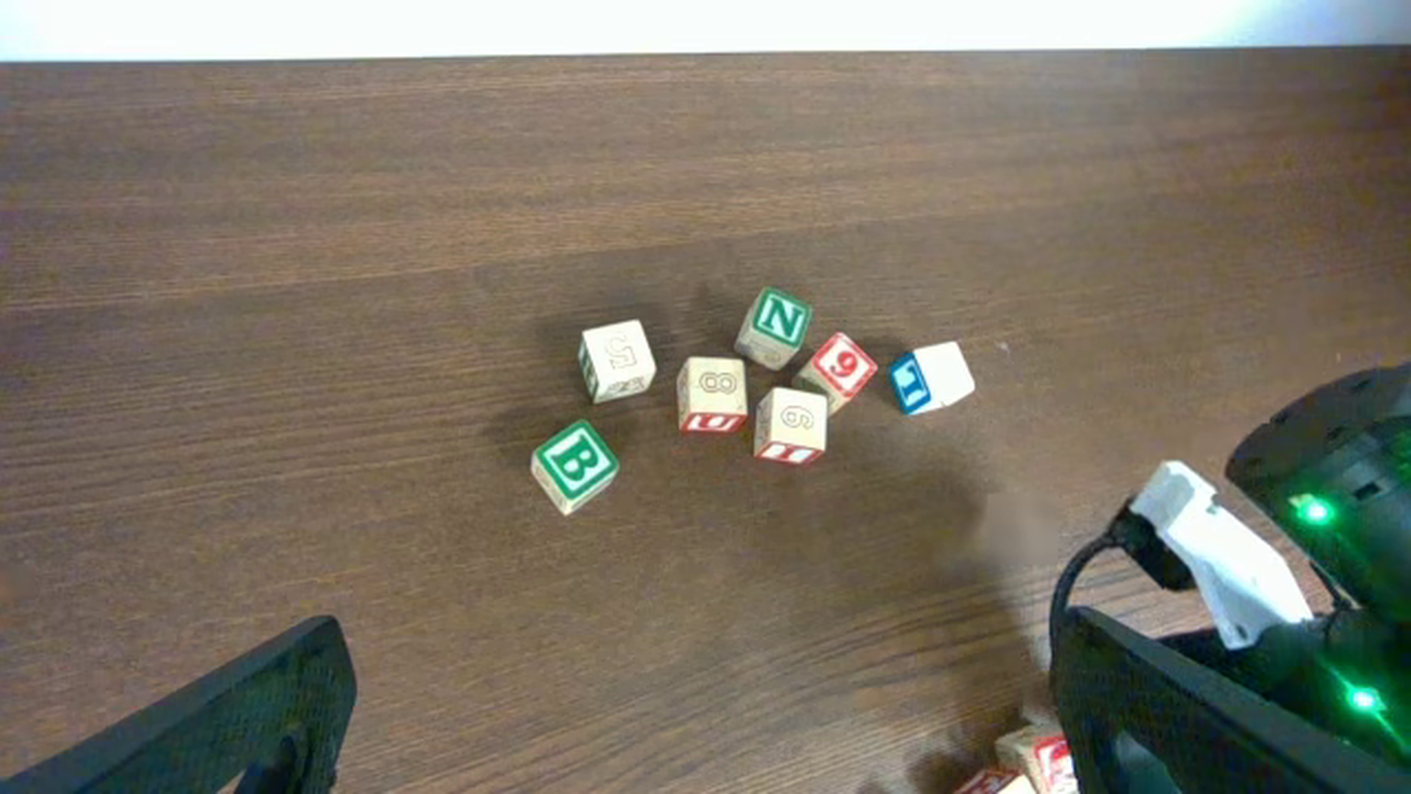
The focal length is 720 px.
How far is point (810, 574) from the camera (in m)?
0.376
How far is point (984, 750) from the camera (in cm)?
36.5
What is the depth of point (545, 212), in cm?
41.5
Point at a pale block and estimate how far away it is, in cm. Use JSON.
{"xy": [614, 360], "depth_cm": 35.8}
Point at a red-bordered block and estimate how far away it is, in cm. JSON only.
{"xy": [845, 365], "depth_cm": 39.2}
